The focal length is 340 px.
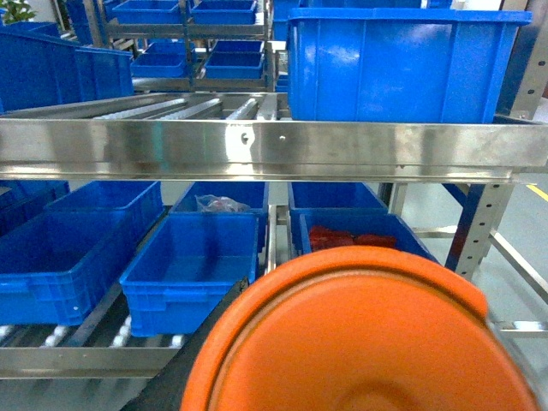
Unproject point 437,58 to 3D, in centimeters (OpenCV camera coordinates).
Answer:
(23.4, -23.0, 50.5)

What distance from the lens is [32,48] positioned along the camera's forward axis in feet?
2.49

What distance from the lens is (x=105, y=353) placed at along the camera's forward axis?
81.0 cm

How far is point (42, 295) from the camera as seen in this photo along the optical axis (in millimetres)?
858

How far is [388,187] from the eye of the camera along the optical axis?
1.45 meters

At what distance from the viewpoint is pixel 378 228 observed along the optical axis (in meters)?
1.22

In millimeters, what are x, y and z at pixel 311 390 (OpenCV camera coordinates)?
(10, 55, 106)

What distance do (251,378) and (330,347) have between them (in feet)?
0.09

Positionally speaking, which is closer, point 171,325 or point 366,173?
point 366,173

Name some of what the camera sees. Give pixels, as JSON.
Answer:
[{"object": "round orange cap", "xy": [360, 343]}]

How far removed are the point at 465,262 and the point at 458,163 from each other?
39.2cm

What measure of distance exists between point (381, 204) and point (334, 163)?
2.514 feet

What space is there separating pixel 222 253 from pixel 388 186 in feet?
2.44

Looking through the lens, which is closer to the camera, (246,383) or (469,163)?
(246,383)

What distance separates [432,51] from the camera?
1.645 ft

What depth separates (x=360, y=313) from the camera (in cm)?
11.1

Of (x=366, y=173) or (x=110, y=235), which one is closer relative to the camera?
(x=366, y=173)

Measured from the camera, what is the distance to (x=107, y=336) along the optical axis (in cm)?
88.8
